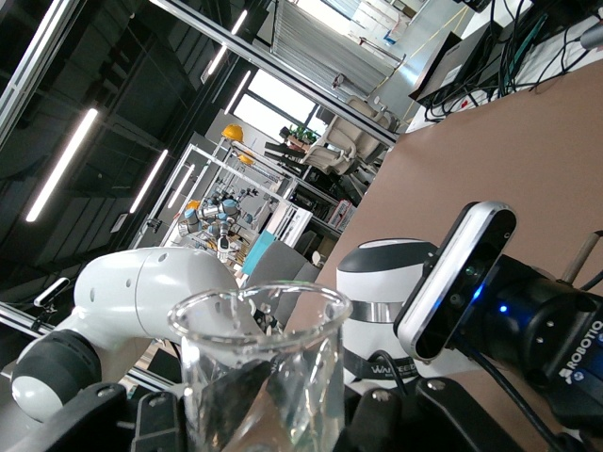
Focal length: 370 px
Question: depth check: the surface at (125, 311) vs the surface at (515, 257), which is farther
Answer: surface at (515, 257)

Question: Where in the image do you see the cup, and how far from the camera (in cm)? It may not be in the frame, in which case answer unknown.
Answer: (259, 363), 8.8cm

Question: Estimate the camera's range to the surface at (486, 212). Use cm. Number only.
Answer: 17.2

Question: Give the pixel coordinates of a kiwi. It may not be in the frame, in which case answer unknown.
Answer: unknown

